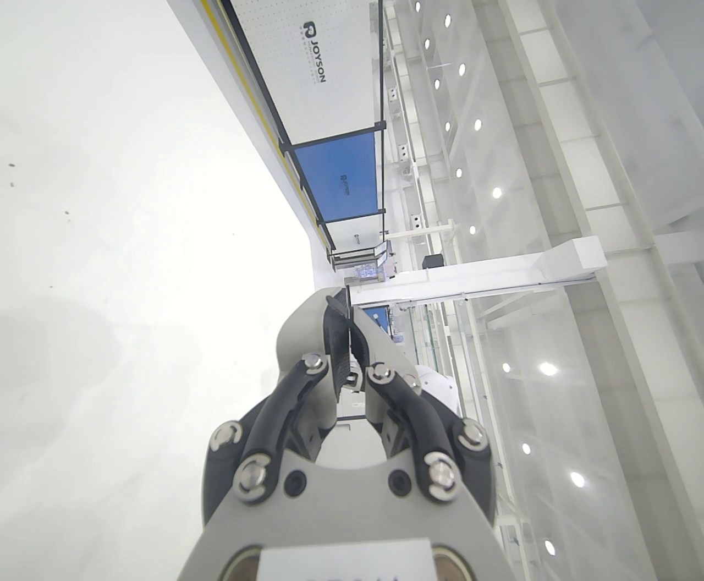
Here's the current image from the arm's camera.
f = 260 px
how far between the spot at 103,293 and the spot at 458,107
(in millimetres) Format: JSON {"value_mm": 7036}
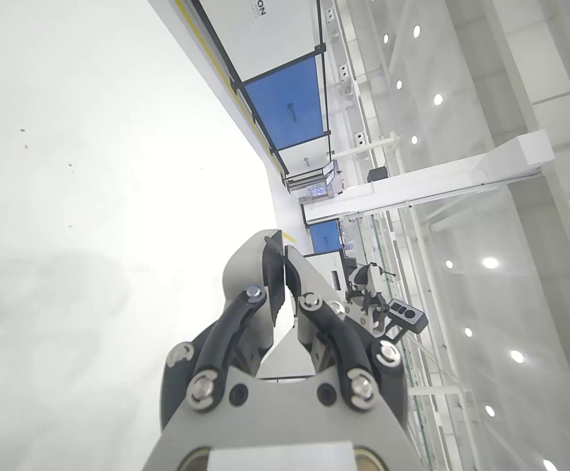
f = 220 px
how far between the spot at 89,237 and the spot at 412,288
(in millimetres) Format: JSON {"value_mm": 6515}
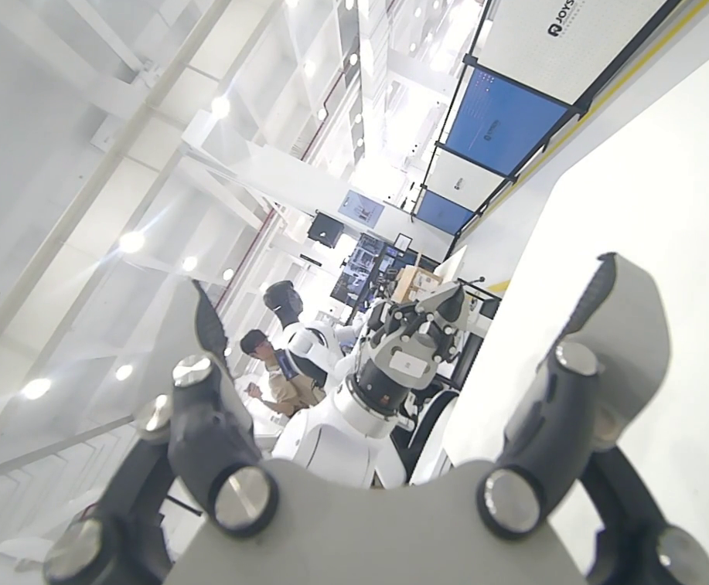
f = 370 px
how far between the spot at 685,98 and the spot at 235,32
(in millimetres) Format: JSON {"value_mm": 7064}
